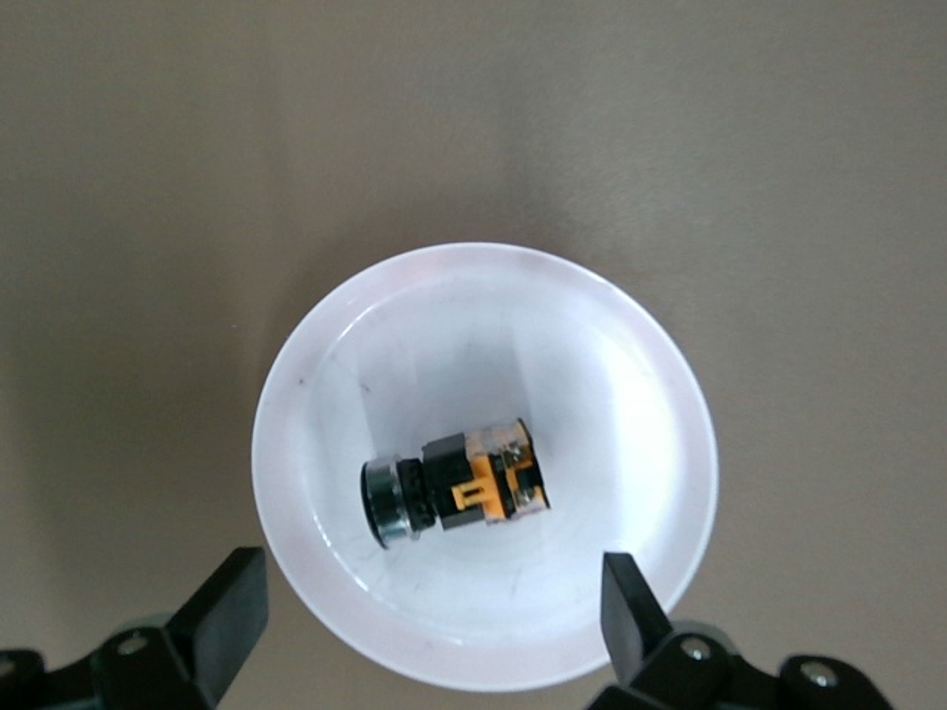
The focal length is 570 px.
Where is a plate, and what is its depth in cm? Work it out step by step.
Pixel: (444, 298)
Edge pixels: (310, 610), (656, 321)
Span in pixels = √((656 - 310)² + (610 - 321)²) = 451 px
True span ≈ 18.5 cm
Distance = focal length × true span / span in pixels = 570 × 18.5 / 451 = 23.4 cm
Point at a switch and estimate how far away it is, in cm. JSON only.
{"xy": [459, 487], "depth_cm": 21.1}
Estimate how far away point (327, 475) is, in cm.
24.8
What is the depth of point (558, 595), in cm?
24.8
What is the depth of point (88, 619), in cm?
27.6
